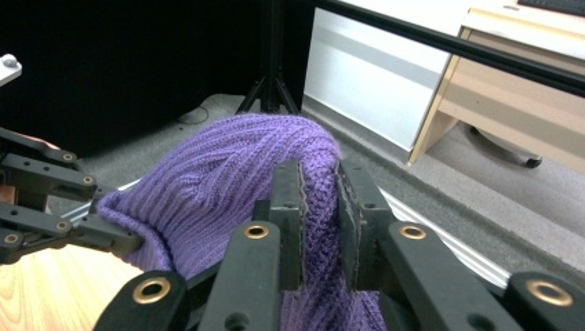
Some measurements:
<question>Report the depth value at point (55, 54). (in cm) Roughly is fine. Leave out the unit.</question>
<answer>103</answer>
<question>How much is the distance from point (115, 179) to point (148, 203)? (in cm) Roughly is fine. Leave out the unit.</question>
<answer>134</answer>
<question>I want to know how far point (496, 144) is from point (552, 214). (in cm) Roughly is fine. Leave out the unit.</question>
<answer>41</answer>
<question>If I drew a straight line from point (40, 29) to point (46, 133), how long would it be? (in cm) Roughly is fine. Leave out the unit.</question>
<answer>39</answer>
<question>Please tell me the depth of point (552, 214) as seen from the camera. (in cm) Roughly is fine. Leave out the unit.</question>
<answer>128</answer>
